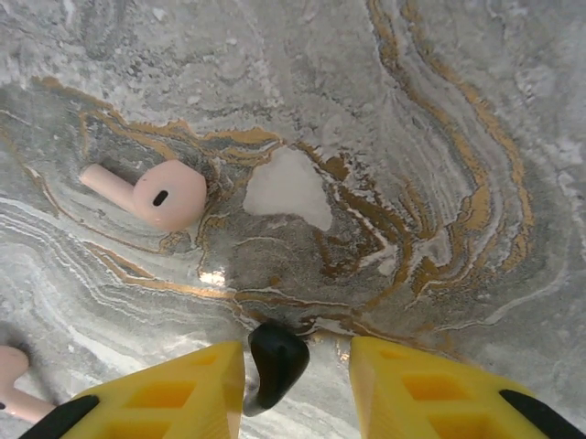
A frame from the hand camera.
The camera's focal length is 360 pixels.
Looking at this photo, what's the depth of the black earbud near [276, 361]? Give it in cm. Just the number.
8.8
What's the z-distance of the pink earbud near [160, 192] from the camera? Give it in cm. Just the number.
7.8
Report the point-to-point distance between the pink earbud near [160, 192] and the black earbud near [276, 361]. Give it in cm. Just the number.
4.9
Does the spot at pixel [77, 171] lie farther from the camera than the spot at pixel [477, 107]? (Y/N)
Y
